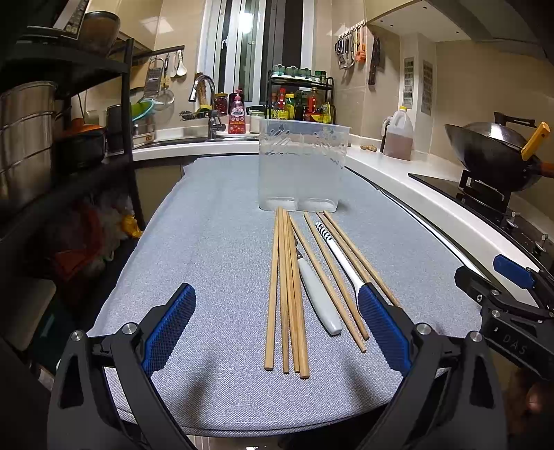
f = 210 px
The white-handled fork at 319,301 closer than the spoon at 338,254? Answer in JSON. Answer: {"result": true}
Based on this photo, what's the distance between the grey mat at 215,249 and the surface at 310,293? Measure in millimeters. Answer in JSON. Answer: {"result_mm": 130}
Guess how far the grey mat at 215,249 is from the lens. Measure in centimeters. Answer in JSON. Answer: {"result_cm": 25.6}
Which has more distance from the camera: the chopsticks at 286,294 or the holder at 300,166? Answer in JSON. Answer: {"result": "holder"}
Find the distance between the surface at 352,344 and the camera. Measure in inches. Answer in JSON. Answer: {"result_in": 5.8}
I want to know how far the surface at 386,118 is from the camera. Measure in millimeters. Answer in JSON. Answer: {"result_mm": 874}
